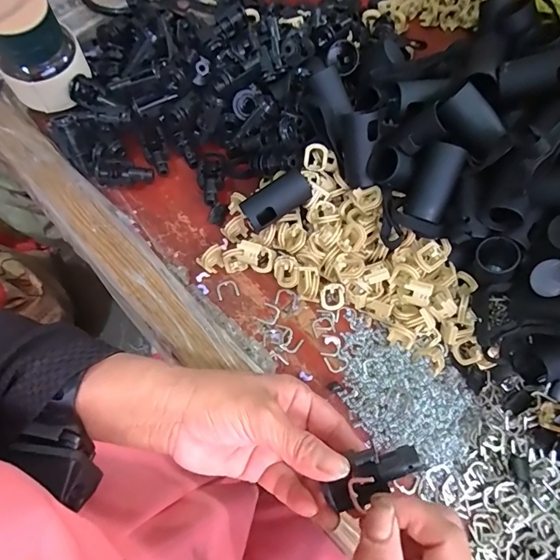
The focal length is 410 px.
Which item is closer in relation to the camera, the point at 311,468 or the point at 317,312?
the point at 311,468

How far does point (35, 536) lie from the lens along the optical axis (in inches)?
6.42

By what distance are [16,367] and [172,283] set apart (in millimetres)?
152

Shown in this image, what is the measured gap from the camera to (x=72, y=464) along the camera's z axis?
222 mm

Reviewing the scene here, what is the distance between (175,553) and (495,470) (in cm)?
24.0

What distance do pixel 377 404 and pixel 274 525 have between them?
19.3 cm

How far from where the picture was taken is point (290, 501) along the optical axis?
22.4cm

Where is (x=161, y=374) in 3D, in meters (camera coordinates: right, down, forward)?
(-0.069, 0.055, 0.237)

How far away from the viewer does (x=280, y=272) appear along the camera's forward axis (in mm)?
370

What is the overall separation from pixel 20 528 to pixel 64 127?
329 millimetres

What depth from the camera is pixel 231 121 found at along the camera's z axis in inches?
15.71

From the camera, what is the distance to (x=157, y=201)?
409 mm

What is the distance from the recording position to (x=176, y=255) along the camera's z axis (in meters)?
0.39

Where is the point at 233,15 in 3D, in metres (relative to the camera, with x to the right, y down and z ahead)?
(-0.047, -0.268, 0.411)

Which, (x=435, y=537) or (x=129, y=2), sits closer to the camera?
(x=435, y=537)

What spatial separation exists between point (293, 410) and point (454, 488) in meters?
0.17

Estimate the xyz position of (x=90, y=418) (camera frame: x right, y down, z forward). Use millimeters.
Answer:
(-109, 80, 234)

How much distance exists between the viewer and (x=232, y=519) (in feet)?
1.13

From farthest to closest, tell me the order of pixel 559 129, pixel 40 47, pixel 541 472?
pixel 40 47 > pixel 541 472 > pixel 559 129

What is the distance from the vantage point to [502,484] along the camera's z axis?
12.10 inches

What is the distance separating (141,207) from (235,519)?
0.30 meters

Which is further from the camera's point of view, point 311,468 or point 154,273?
point 154,273

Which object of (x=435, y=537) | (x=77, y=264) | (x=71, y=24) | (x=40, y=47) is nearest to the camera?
(x=435, y=537)
